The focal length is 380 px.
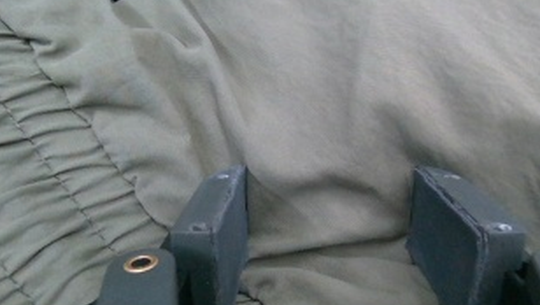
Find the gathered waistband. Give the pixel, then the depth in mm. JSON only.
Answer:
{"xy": [6, 163], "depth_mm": 123}

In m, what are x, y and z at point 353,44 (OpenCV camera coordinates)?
(0.026, -0.033, 0.117)

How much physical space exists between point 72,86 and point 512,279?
141mm

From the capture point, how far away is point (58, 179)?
120 mm

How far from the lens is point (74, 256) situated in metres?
0.11

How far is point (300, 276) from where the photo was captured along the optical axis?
98mm

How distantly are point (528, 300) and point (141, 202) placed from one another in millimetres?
101

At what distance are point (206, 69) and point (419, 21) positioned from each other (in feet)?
0.23

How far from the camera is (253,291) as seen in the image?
98 mm

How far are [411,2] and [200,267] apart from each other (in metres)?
0.11

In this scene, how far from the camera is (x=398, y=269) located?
0.312 feet

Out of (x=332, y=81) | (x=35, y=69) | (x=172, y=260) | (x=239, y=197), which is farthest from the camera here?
(x=35, y=69)

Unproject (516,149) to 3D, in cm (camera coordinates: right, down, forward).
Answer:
(6.1, -0.1, 9.0)

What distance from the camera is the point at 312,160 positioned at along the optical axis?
104 mm

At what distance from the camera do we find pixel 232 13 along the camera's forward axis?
0.15 metres

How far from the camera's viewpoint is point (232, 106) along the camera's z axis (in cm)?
12.1

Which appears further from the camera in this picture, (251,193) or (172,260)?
(251,193)

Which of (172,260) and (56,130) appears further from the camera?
(56,130)
